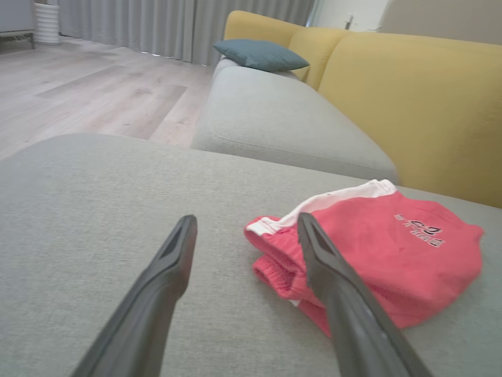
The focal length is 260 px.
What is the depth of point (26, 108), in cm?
123.8
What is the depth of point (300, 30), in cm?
230.1
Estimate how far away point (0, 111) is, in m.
1.15
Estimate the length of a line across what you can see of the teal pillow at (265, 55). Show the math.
Actual size ≈ 64.9 cm
Opposite edges: (214, 44), (308, 65)
Apparent size = √((308 − 214)² + (65 − 44)²) = 96 px
